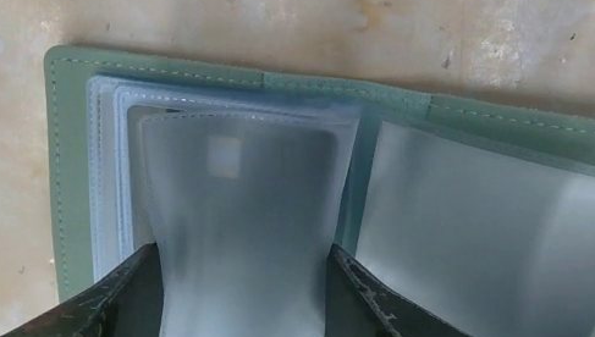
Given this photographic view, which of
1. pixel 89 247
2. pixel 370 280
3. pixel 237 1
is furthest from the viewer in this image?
pixel 89 247

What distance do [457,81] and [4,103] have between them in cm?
12.6

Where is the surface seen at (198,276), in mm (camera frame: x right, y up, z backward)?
(-28, -31, -148)

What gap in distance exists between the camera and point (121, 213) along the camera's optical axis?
0.482 ft

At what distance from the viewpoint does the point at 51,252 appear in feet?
0.538

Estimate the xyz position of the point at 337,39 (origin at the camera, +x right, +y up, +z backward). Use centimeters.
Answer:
(1.0, 3.3, -13.6)

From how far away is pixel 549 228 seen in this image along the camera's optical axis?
131 mm

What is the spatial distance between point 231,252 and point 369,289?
0.050 m

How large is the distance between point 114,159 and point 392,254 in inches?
3.15

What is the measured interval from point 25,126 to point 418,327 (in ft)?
0.402

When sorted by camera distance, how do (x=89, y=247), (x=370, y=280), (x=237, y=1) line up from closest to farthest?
(x=370, y=280) → (x=237, y=1) → (x=89, y=247)

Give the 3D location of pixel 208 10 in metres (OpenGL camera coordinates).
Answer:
(-0.023, 0.040, -0.135)

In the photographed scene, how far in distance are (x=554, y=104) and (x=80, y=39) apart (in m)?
0.125

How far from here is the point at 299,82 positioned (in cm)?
13.8

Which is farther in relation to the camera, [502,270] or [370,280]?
[502,270]

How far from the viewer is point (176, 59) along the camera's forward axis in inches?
5.44

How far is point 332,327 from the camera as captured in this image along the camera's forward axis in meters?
0.124

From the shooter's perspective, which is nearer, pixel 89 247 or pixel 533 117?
pixel 533 117

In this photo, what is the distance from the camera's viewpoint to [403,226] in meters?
0.140

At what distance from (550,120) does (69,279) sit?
14.9 centimetres

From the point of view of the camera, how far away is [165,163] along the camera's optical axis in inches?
5.36

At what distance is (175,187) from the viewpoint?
0.138 meters

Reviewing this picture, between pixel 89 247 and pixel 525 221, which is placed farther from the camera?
pixel 89 247
